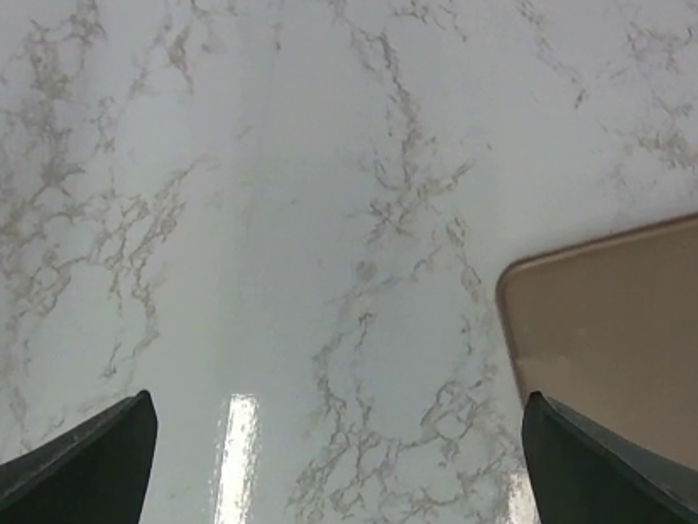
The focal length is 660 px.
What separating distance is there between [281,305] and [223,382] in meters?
0.06

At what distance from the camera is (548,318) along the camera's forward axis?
0.39m

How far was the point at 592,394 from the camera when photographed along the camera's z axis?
38.0 cm

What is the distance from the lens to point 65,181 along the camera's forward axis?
470 mm

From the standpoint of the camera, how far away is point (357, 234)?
42.8cm

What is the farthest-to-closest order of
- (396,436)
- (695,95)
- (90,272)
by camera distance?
(90,272) > (695,95) > (396,436)

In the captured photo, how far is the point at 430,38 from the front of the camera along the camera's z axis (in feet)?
1.49

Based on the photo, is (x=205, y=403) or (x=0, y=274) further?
(x=0, y=274)

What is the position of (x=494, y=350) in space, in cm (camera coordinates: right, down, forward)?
(8.8, 5.4, 39.6)

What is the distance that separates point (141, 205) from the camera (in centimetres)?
45.7

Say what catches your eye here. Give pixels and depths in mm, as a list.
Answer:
- tan box lid (685, 354): 378 mm

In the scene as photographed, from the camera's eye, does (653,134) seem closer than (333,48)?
Yes

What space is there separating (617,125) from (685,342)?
140 mm

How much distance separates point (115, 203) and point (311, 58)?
0.17 m

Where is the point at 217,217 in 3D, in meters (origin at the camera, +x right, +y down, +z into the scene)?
(-0.088, -0.029, 0.445)

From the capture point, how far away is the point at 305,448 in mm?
398

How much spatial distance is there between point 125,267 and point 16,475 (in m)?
0.37

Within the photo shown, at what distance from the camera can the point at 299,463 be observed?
0.40 m
